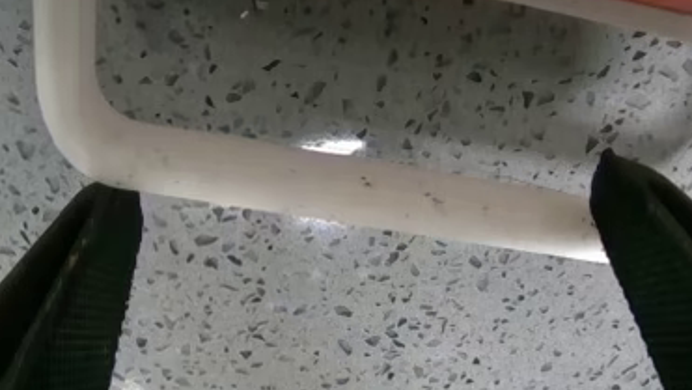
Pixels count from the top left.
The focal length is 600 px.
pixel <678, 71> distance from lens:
15 cm
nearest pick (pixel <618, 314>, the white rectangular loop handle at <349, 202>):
The white rectangular loop handle at <349, 202>
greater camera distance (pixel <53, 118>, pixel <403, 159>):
Pixel <403, 159>
